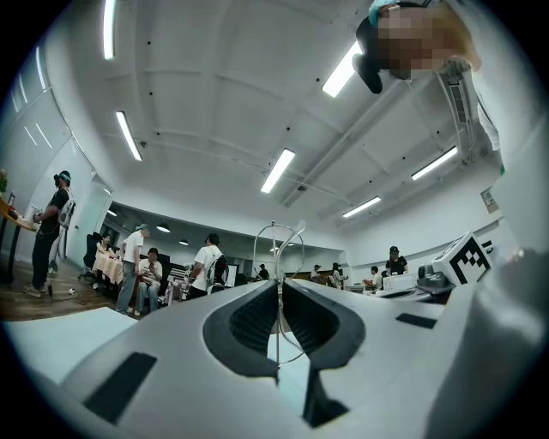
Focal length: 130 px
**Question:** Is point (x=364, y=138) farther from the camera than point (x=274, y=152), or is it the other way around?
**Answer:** Point (x=274, y=152).

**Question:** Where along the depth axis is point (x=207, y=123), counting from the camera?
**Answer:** 2.22 m.

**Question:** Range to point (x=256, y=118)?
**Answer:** 2.15 m.

